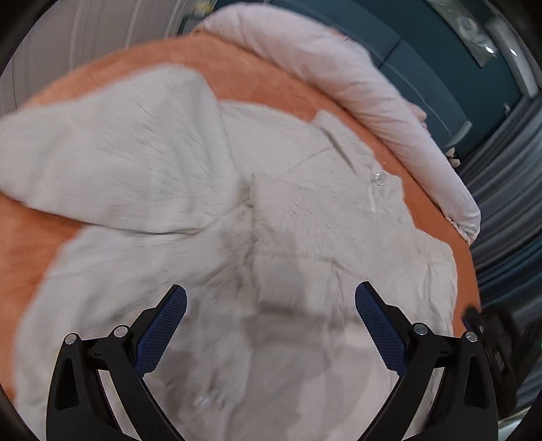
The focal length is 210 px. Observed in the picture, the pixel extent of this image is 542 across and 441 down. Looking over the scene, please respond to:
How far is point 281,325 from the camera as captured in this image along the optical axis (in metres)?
0.144

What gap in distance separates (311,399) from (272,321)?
7.1 cm

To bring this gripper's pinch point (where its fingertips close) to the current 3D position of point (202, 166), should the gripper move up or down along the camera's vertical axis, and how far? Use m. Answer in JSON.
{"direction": "up", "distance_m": 0.086}

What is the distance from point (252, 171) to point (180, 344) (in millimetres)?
164

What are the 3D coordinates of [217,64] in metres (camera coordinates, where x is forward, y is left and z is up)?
(0.377, 0.131, 0.391)

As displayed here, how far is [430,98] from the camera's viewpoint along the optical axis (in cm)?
102.2

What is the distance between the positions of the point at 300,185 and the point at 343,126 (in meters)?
0.186

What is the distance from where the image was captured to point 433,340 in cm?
5.3

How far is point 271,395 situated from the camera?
11.1 cm

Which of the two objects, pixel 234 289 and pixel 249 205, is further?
pixel 249 205

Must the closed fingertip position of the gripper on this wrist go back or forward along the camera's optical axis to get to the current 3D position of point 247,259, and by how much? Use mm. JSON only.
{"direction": "forward", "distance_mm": 33}

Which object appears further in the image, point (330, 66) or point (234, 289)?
point (330, 66)

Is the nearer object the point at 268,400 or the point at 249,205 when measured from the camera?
the point at 268,400

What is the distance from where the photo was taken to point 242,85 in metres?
0.362

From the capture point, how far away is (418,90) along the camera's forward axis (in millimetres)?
1016

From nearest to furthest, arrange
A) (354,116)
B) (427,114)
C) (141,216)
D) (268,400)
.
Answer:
(268,400) → (141,216) → (354,116) → (427,114)

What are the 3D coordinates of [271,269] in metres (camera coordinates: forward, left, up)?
(0.161, 0.001, -0.032)

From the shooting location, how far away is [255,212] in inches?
7.01

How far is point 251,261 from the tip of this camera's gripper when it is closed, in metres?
0.037

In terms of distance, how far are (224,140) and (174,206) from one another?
8.4 centimetres

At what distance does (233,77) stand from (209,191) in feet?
1.185

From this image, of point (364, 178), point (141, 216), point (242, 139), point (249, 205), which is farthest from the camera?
point (364, 178)

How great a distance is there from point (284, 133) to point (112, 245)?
8.85 inches

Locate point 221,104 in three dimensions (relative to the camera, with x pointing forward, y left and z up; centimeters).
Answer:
(24.1, 6.9, 16.5)

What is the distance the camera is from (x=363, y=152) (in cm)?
31.0

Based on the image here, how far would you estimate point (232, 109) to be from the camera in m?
0.237

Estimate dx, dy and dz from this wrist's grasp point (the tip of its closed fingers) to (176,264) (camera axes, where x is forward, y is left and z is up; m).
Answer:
(0.002, 0.066, 0.009)
